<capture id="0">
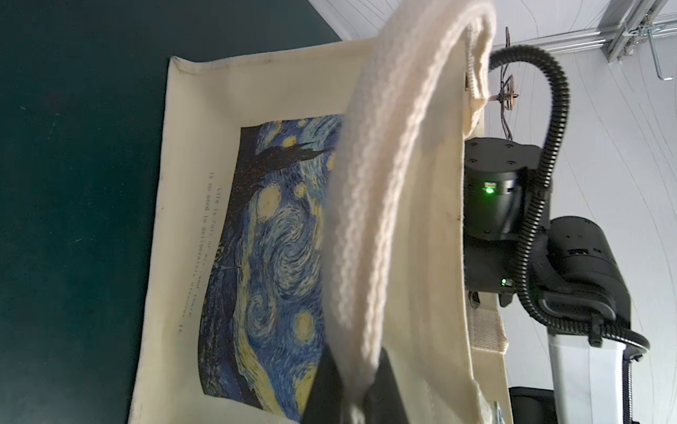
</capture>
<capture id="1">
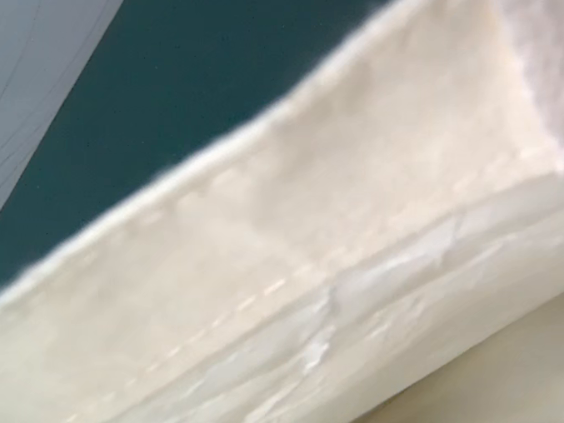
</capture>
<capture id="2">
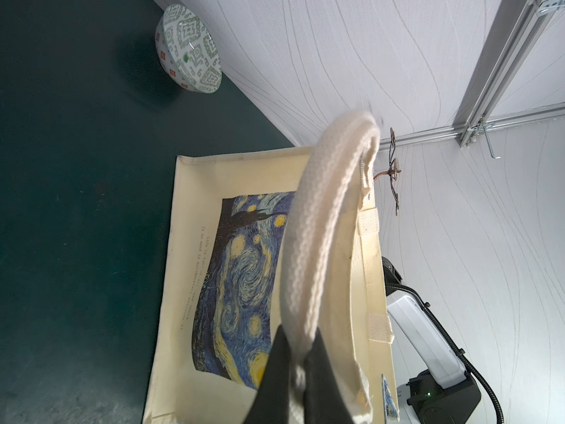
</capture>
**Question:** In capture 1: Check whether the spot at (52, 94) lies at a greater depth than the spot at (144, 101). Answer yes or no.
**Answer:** yes

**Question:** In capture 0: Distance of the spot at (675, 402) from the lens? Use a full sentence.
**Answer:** In camera coordinates, the spot at (675, 402) has a depth of 70.5 centimeters.

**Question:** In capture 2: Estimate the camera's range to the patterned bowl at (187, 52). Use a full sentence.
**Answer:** From where the picture was taken, the patterned bowl at (187, 52) is about 40.2 centimeters away.

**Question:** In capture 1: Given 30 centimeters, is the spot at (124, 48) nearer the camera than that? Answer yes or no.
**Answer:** no

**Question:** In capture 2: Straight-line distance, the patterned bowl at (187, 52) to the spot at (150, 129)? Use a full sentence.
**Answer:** Taking depth into account, the patterned bowl at (187, 52) and the spot at (150, 129) are 14.7 centimeters apart.

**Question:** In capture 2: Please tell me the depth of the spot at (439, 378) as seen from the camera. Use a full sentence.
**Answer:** Relative to the camera, the spot at (439, 378) sits at a depth of 39.8 centimeters.

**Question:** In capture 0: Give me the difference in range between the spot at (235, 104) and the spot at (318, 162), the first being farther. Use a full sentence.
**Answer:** The extra depth of the spot at (235, 104) over the spot at (318, 162) is 5.1 centimeters.

